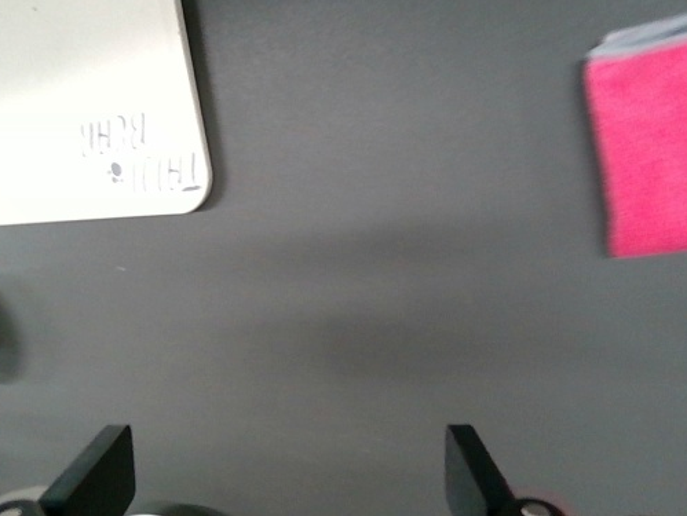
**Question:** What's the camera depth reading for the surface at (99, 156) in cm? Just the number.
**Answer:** 45.9

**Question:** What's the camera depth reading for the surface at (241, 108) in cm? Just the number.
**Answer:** 39.3

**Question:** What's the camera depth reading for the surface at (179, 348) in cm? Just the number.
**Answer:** 48.8

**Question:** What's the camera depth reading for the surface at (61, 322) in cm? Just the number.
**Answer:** 54.6

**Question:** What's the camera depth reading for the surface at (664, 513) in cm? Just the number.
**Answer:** 35.7

